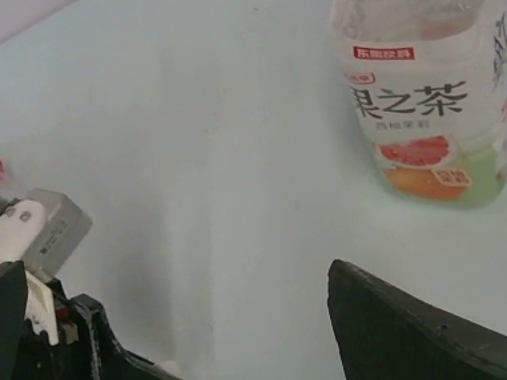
Does a forward translation of 8.8 cm leave the gripper's fingertips short of the point level with the bottle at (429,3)? Yes
Would moving right or moving left take the gripper toward the bottle? right
Tell me if the red-and-white label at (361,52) is on the left or right side of the fingertips as seen in the image. right
